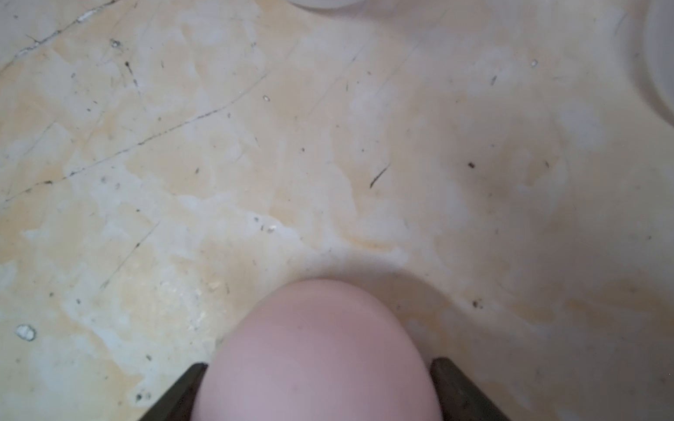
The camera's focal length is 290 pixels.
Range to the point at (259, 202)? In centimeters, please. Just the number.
10.3
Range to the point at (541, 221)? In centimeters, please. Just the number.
10.4
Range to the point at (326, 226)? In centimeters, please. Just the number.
10.2
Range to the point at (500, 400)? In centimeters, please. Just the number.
9.7
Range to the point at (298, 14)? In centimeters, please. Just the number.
11.1
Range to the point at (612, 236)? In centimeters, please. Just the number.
10.4
